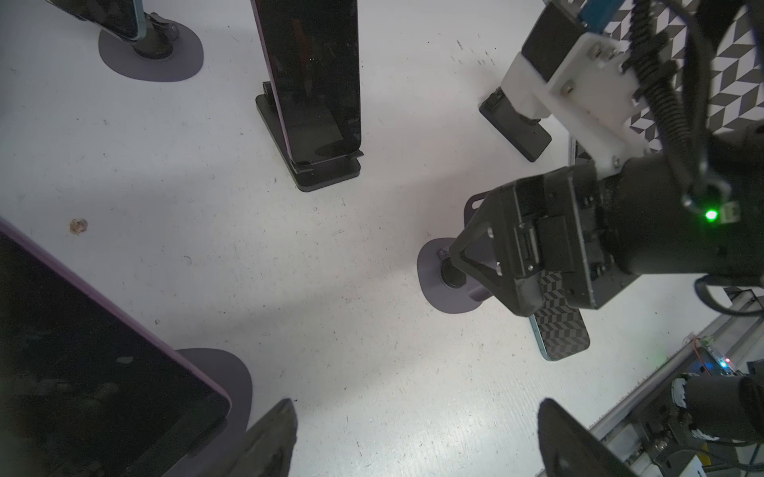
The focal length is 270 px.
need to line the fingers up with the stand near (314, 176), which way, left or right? left
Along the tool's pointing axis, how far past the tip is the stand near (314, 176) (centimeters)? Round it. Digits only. 22
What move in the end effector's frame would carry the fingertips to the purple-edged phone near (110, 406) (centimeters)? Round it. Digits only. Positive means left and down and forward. (14, 2, 2)
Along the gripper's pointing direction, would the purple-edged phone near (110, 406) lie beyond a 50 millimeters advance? No.
